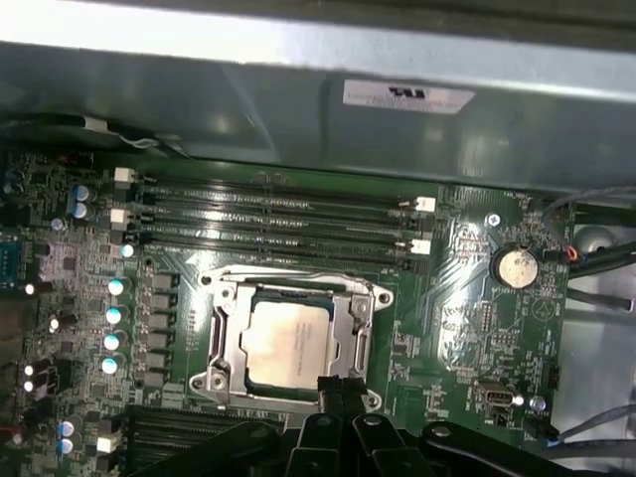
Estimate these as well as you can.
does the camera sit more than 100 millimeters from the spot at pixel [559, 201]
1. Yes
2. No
1
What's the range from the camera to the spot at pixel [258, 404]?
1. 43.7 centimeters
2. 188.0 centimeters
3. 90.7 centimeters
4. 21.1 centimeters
4
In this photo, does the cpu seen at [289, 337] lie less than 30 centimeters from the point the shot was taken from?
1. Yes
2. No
1
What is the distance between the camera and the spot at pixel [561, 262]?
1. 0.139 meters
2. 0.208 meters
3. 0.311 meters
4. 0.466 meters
2
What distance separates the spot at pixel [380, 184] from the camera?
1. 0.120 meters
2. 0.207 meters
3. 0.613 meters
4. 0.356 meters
2
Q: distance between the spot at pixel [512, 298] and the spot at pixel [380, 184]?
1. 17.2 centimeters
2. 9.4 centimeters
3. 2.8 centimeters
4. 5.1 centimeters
2
